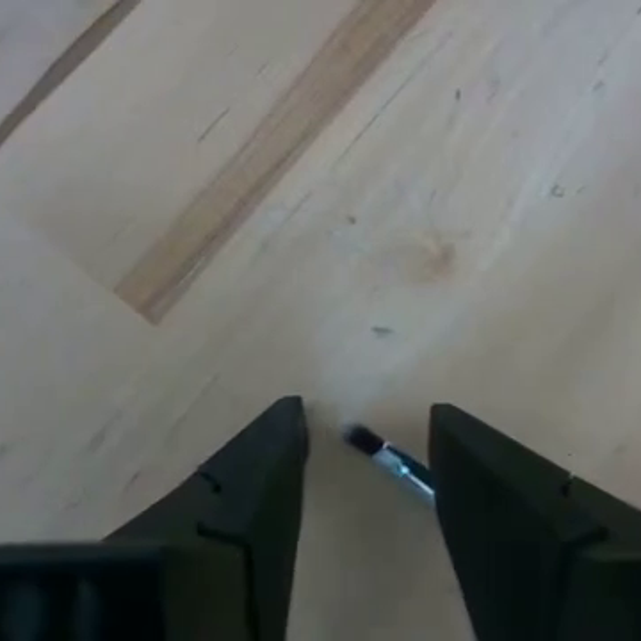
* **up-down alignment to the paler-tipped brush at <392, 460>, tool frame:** down 4 millimeters
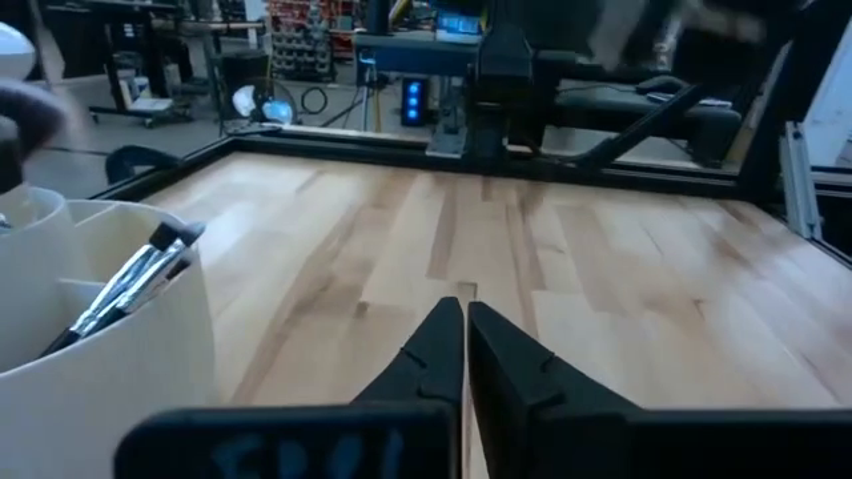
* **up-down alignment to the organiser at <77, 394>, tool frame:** down 40 millimeters
